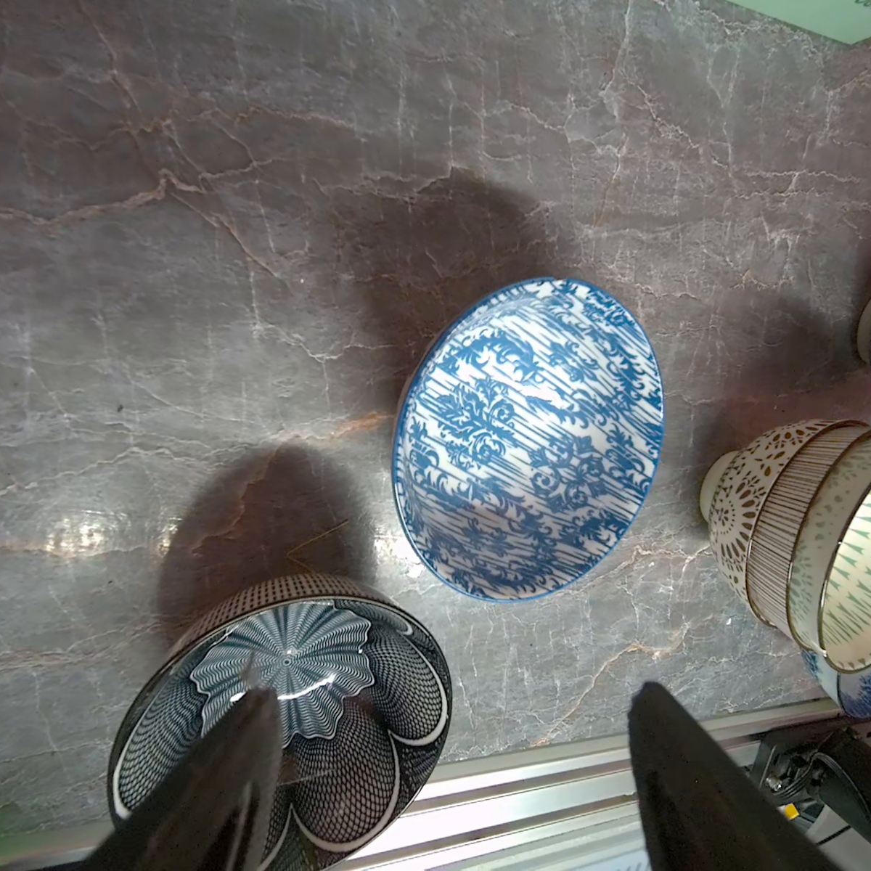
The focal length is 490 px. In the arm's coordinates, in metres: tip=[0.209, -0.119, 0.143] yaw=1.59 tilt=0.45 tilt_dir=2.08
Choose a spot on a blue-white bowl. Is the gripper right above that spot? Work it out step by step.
Blue-white bowl: pixel (528, 422)
Spot straight below the gripper: (331, 479)
Gap right in the picture ≈ 0.091 m
Gap up in the picture ≈ 0.017 m
Picture right, in the arm's axes = (cos(yaw), sin(yaw)) = (cos(1.59), sin(1.59)) = (-0.019, 1.000)
Picture up, in the arm's axes = (-sin(yaw), cos(yaw)) = (-1.000, -0.019)
Move = gap right × picture right + gap up × picture up = 0.091 × (-0.019, 1.000) + 0.017 × (-1.000, -0.019) = (-0.019, 0.091) m
New position = tip + move = (0.209, -0.119) + (-0.019, 0.091) = (0.190, -0.028) m
Distance to move = √((-0.019)² + 0.091²) = 0.093 m
Lined up (within 0.02 m)? 0.093 ≥ 0.02, so no
